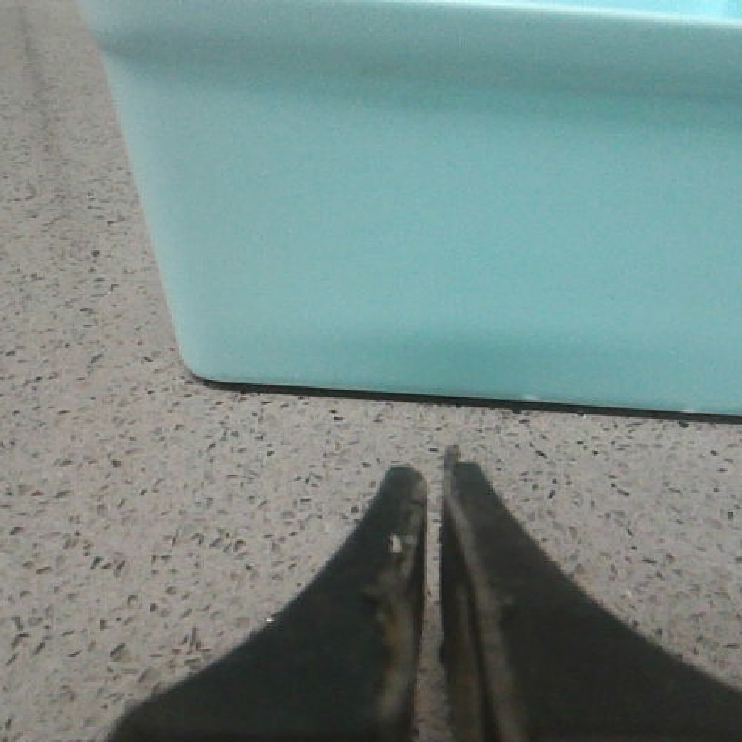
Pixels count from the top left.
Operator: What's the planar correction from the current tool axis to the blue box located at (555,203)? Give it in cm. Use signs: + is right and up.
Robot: 2.8, 4.2
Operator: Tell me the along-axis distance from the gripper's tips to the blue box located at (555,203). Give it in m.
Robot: 0.065
